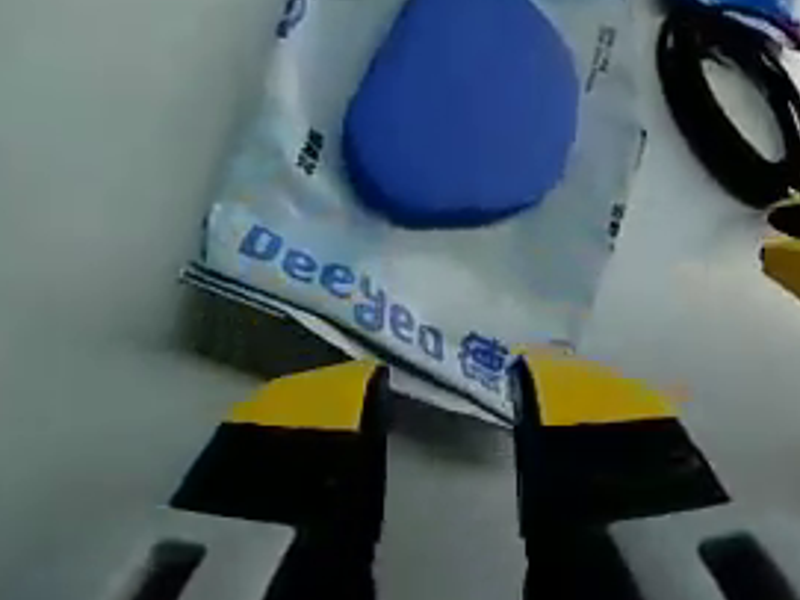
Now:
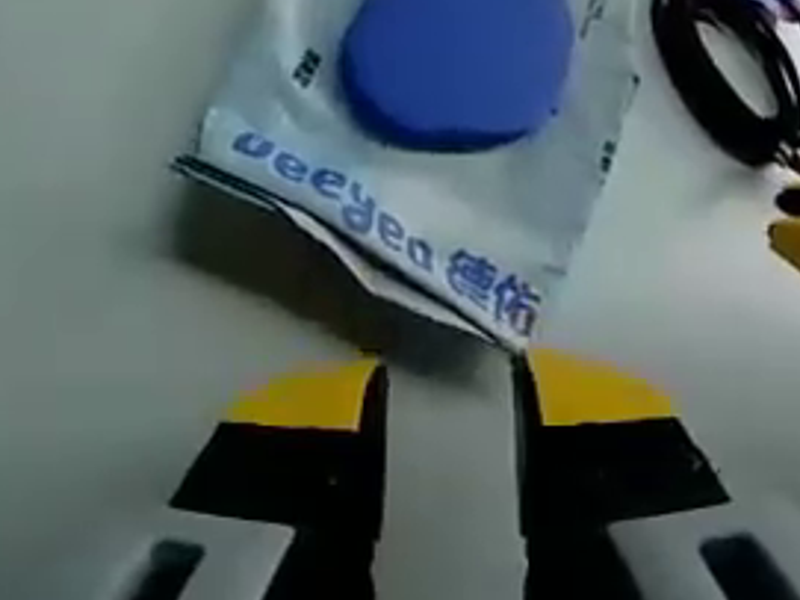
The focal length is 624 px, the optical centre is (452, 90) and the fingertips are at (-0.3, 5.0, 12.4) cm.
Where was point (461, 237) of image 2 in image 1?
[472, 319]
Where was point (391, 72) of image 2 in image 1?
[396, 148]
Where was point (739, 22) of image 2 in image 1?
[745, 56]
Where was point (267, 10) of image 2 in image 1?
[267, 93]
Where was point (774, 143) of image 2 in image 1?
[783, 187]
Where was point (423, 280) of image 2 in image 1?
[435, 370]
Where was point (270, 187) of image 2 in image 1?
[280, 293]
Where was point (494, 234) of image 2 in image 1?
[504, 312]
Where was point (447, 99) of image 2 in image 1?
[454, 173]
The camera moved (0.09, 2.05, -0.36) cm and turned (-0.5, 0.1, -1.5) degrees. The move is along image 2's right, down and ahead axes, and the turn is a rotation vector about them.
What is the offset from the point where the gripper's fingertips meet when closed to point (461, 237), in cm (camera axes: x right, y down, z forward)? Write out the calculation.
Match in image 1: (472, 319)
Lens distortion: too large to triangulate
Depth ≈ 16.4 cm
Right of the camera = (x - centre x) × depth / focal length = (461 - 452) × 16.4 / 624 = 0.2 cm
Down from the camera = (y - centre y) × depth / focal length = (237 - 90) × 16.4 / 624 = 3.9 cm
Offset = (right, down, depth) - fingertips = (0.2, 3.9, 16.4) - (-0.3, 5.0, 12.4) = (0.5, -1.1, 4.0) cm
Between the fingers? no
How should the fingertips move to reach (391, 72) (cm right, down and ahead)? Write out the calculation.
Match in image 1: (396, 148)
Lens distortion: small
Corrected for the turn = (396, 148) rotated by (0.5, -0.1, 1.5) degrees = (394, 141)
Shift in y = 141 - 72 = 69 px
Pixels from centre = 141 - 90 = 51 px
Depth = (focal length × move down - pixels from centre × move ahead) / shift = (624 × 2.05 - 51 × (-0.36)) / 69 = (1279.2 - (-18.36)) / 69 = 1297.56 / 69 = 18.8 cm
Right of the camera = (x - centre x) × depth / focal length = (391 - 452) × 18.8 / 624 = -1.8 cm
Down from the camera = (y - centre y) × depth / focal length = (72 - 90) × 18.8 / 624 = -0.5 cm
Offset = (right, down, depth) - fingertips = (-1.8, -0.5, 18.8) - (-0.3, 5.0, 12.4) = (-1.5, -5.5, 6.4) cm
Between the fingers? no
